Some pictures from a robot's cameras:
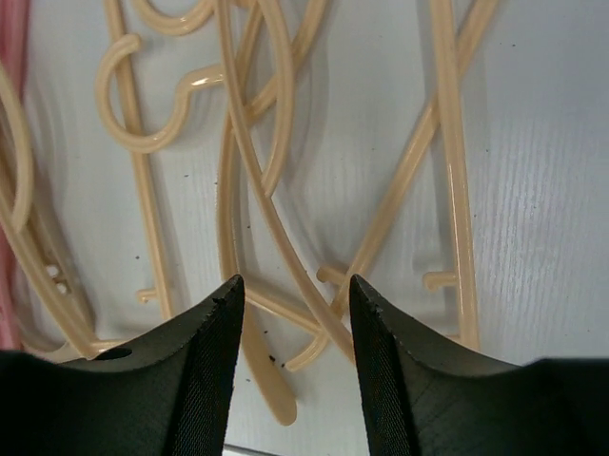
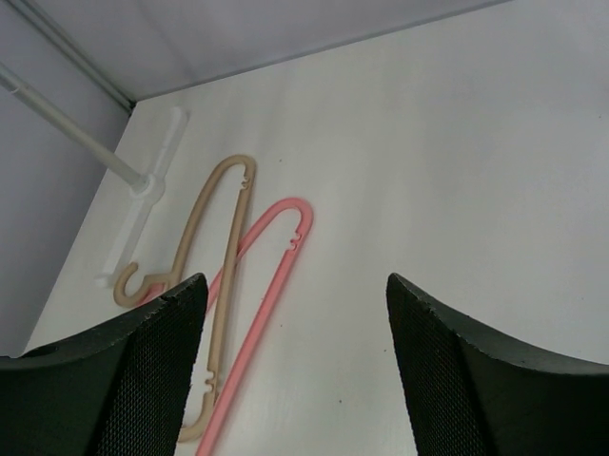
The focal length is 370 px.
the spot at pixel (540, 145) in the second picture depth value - 42.3 centimeters
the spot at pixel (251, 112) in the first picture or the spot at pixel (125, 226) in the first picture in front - the spot at pixel (251, 112) in the first picture
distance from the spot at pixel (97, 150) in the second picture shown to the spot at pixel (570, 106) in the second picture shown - 64.4 centimeters
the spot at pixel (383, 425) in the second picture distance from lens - 35.6 centimeters
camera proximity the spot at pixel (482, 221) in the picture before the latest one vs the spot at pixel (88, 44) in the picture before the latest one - the spot at pixel (482, 221) in the picture before the latest one
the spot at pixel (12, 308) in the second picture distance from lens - 67.4 centimeters
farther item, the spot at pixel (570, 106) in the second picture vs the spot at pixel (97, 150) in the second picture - the spot at pixel (97, 150) in the second picture
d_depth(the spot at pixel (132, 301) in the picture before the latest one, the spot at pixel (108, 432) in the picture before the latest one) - 20.9 centimeters
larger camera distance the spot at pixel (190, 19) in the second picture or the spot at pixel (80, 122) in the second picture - the spot at pixel (80, 122) in the second picture
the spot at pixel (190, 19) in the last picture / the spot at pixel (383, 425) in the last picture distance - 72.7 centimeters
